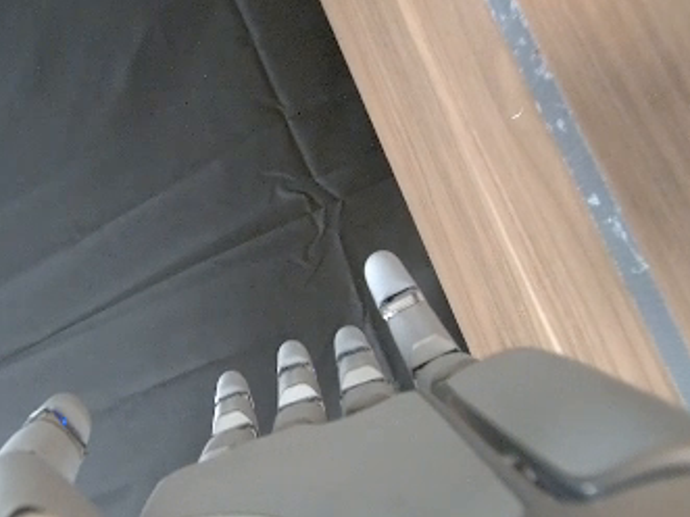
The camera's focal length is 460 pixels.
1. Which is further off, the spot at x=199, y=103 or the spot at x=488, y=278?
the spot at x=199, y=103
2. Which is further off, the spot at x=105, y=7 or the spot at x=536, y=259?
the spot at x=105, y=7
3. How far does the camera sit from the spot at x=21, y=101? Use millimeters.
approximately 559 mm
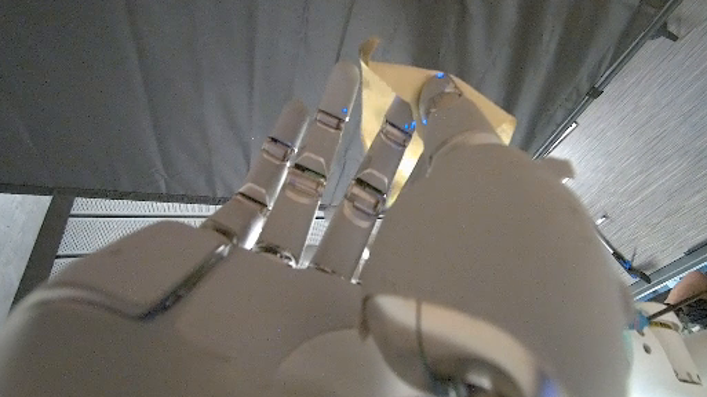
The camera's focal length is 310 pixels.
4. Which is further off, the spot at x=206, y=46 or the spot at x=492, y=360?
the spot at x=206, y=46
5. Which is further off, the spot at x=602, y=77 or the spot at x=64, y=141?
the spot at x=602, y=77
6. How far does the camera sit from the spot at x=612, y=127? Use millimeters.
approximately 1795 mm
